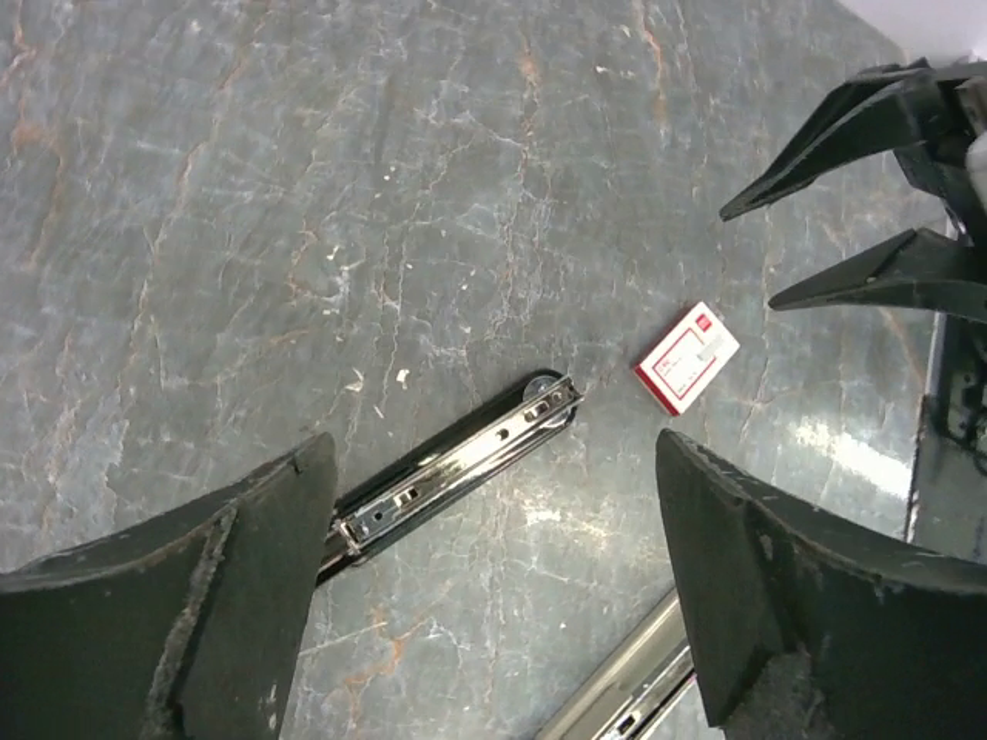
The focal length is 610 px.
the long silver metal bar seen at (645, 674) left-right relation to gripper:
Right
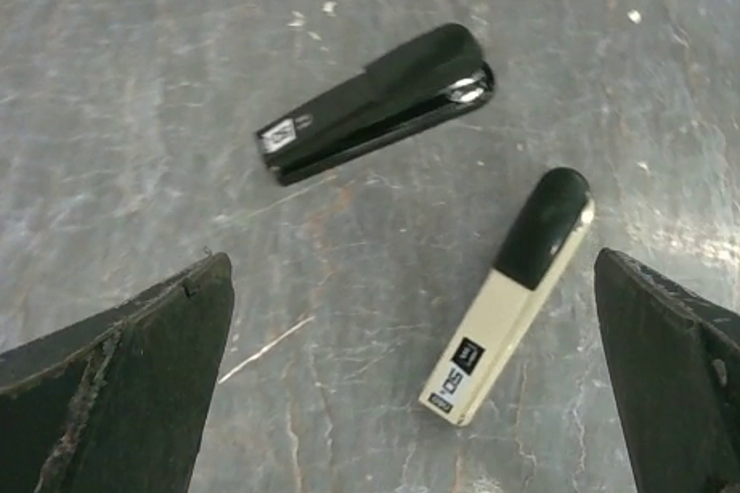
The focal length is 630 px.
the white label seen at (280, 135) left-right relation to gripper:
Left
